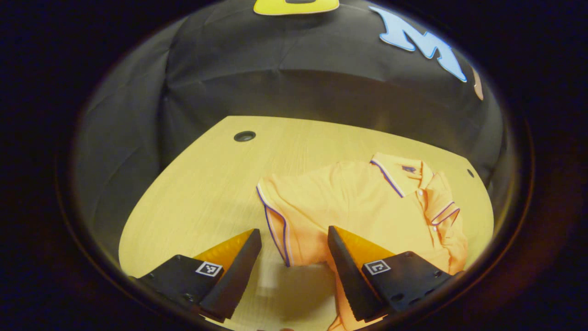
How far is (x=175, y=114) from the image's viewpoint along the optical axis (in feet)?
1.769

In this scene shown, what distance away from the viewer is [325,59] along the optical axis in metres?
0.311

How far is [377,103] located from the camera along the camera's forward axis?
37.6 centimetres

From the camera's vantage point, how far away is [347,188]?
0.231 m

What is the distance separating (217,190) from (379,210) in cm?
26.6

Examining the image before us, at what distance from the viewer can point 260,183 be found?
23.3 cm

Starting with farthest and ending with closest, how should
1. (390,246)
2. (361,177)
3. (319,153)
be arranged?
(319,153), (361,177), (390,246)

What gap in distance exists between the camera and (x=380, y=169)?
0.269 m

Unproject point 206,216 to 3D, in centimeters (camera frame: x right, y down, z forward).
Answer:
(-12.9, 8.2, 17.9)

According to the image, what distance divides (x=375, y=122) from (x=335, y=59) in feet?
0.903

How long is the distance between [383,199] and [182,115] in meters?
0.871

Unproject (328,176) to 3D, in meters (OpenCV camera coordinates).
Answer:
(0.061, 0.017, 0.254)

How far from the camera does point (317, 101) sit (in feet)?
1.389

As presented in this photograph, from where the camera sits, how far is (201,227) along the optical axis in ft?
0.534

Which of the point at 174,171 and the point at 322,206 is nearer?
the point at 322,206

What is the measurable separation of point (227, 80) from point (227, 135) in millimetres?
270

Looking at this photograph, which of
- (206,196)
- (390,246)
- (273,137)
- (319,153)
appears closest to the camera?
(390,246)

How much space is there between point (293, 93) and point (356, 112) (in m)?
0.219

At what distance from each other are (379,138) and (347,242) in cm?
42.1

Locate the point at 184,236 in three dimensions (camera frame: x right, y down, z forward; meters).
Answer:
(-0.157, 0.112, 0.144)

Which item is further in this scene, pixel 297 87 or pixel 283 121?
pixel 283 121

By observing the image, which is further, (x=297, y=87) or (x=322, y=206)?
(x=297, y=87)

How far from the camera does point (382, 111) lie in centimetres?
39.1
